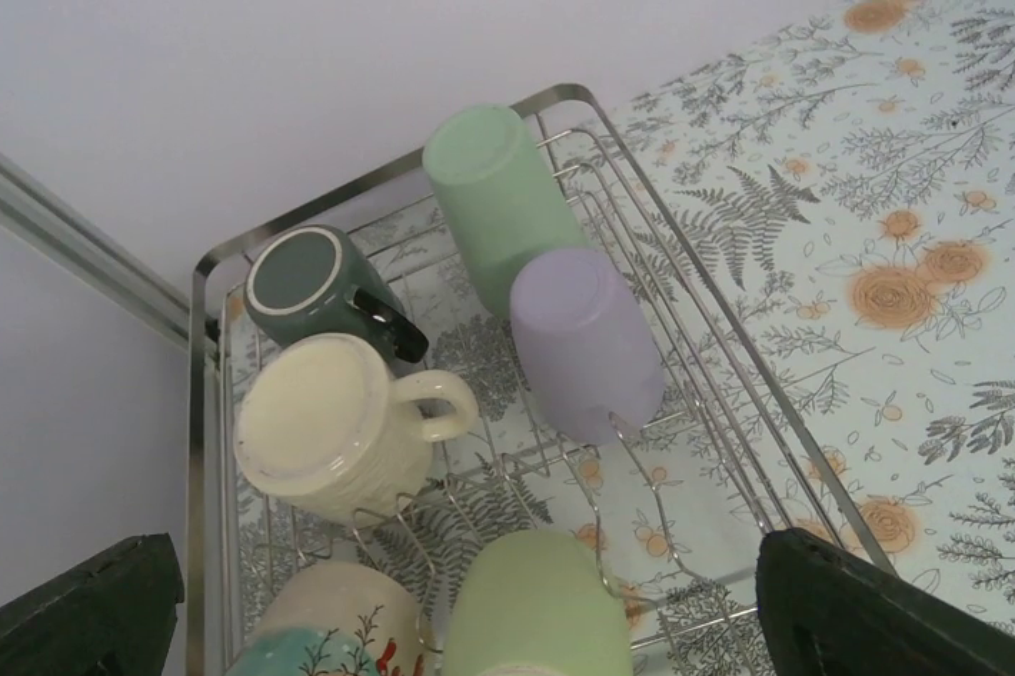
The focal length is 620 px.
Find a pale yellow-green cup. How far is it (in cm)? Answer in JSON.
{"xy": [536, 615], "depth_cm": 23.4}
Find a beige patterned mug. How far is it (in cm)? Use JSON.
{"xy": [336, 629], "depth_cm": 27.5}
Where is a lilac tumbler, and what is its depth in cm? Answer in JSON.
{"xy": [586, 343], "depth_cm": 29.8}
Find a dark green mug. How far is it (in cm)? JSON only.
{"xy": [308, 279], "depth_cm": 40.0}
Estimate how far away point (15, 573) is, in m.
0.35
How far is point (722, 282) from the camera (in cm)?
42.0
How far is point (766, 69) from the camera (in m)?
0.50
